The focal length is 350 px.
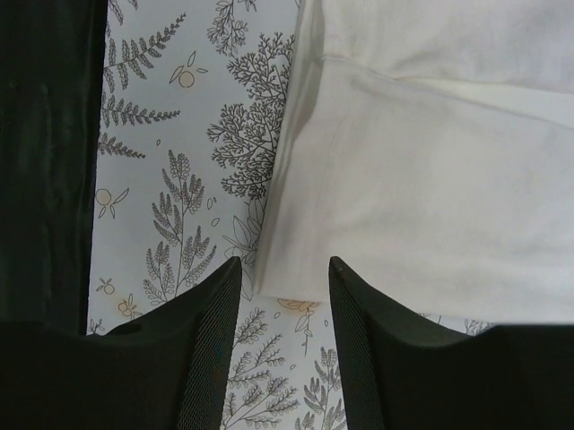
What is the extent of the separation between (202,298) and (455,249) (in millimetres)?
159

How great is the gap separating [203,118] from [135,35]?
0.05 m

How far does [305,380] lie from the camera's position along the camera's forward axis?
8.61 inches

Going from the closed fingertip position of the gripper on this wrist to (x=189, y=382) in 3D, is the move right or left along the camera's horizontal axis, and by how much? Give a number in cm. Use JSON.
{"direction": "left", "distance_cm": 1.9}

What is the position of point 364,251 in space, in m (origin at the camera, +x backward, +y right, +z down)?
(-0.198, 0.043, 0.018)

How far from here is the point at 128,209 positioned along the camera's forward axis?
18.2 centimetres

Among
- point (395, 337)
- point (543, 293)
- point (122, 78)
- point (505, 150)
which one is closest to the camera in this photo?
point (395, 337)

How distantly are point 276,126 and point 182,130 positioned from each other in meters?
0.05

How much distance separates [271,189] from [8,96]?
0.13 meters

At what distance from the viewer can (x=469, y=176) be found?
190 millimetres

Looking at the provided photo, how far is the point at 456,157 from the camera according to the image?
187 mm

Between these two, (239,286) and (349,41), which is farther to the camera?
(349,41)

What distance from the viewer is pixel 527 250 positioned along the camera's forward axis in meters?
0.20

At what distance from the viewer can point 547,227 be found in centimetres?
20.1

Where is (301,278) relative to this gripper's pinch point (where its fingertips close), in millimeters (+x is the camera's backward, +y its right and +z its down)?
(-50, 10, 14)

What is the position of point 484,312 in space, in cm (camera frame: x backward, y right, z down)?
(-21.4, 12.1, 5.7)

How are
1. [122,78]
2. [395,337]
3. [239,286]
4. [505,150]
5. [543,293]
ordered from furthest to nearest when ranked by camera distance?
[543,293]
[505,150]
[122,78]
[239,286]
[395,337]

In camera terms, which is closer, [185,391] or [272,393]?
[185,391]

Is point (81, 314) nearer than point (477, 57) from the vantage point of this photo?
No

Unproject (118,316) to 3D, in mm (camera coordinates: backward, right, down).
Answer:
(-198, -96, 55)

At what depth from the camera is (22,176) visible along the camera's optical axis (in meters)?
0.17

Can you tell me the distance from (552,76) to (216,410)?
0.711 feet

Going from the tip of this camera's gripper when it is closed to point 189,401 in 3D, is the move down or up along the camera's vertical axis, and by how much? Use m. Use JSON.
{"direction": "down", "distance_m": 0.019}

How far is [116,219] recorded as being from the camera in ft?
0.60

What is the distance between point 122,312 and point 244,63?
0.491 feet

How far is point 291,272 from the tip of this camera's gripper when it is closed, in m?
0.05

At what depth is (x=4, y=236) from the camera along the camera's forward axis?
0.597ft
